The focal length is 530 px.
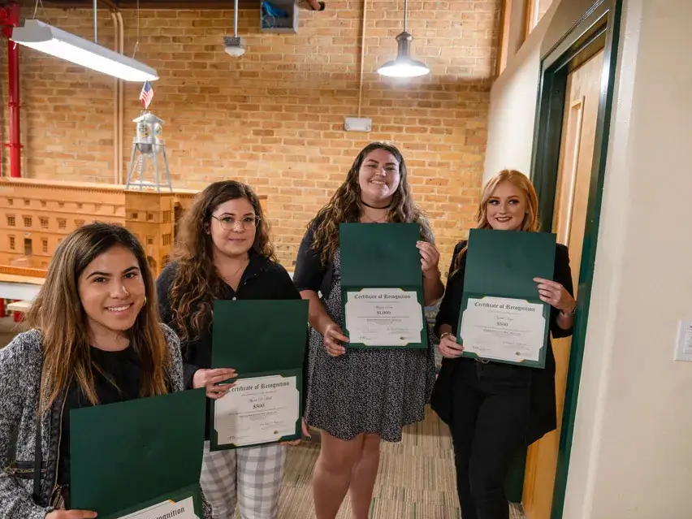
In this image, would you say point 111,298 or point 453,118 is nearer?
point 111,298

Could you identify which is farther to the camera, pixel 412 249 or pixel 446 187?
pixel 446 187

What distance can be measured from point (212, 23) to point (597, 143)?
4.32 m

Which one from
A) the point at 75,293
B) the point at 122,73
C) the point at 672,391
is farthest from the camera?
the point at 122,73

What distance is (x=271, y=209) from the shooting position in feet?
16.9

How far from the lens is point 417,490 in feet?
9.03

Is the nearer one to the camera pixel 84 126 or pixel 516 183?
pixel 516 183

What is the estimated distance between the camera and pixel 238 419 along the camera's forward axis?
1492 mm

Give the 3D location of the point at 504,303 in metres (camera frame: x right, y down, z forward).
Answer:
(0.49, 0.14, 1.64)

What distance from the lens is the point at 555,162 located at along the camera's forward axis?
8.17 feet

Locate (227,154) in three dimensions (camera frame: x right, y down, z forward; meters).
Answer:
(-1.14, -1.01, 5.12)

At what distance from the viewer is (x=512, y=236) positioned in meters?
1.61

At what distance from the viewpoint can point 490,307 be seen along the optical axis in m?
1.66

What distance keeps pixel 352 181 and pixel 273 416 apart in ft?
2.85

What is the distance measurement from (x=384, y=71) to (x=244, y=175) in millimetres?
1940

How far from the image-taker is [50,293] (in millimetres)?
1138

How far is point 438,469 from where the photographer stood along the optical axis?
2996 mm

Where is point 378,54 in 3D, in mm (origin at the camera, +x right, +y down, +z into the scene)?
(299, -1862, 4850)

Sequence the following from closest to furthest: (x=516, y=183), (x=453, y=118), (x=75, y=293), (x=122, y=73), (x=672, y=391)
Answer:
(x=75, y=293) < (x=672, y=391) < (x=516, y=183) < (x=122, y=73) < (x=453, y=118)

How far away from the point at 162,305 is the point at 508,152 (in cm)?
276

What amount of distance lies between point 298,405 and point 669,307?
3.47 feet

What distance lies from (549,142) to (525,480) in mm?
1619

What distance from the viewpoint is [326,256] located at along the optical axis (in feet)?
6.18
